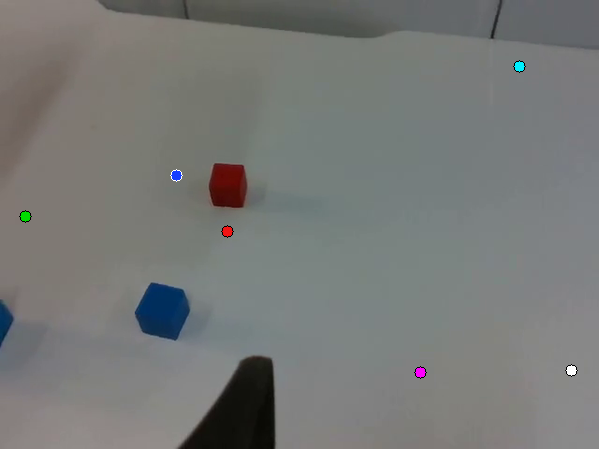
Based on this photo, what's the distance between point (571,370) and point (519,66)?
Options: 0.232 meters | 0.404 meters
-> 0.404 meters
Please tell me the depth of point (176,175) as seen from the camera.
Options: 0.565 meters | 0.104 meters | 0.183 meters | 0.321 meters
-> 0.565 meters
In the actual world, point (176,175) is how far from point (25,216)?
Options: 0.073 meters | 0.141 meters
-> 0.141 meters
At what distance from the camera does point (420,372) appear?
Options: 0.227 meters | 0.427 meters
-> 0.427 meters
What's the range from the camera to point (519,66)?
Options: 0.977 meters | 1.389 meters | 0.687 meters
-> 0.687 meters
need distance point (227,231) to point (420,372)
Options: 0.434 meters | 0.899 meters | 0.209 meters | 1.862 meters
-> 0.209 meters
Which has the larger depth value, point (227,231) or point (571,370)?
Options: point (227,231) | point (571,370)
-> point (227,231)
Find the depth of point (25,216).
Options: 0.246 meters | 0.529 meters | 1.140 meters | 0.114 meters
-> 0.529 meters
